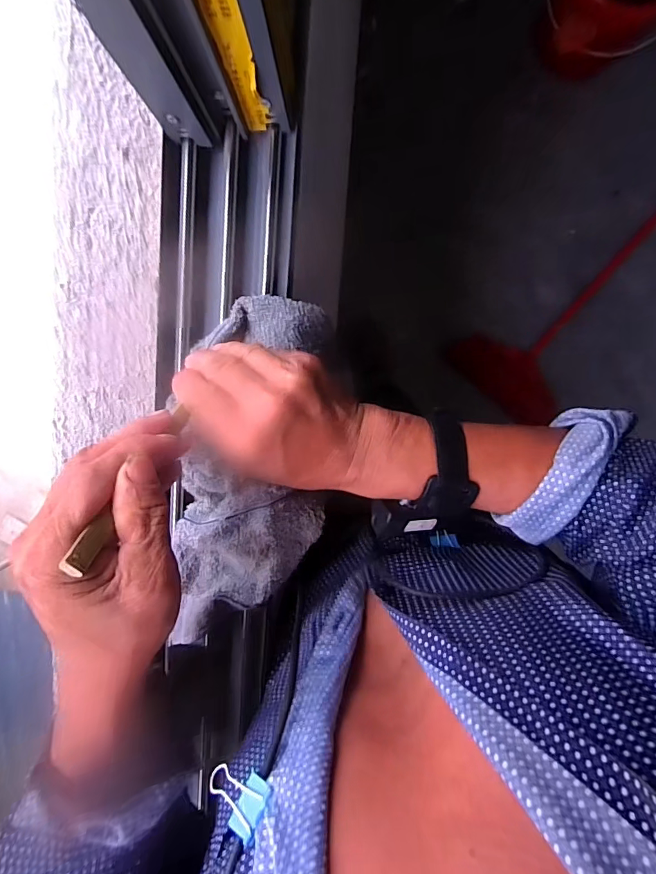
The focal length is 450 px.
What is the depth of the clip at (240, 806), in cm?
22.9
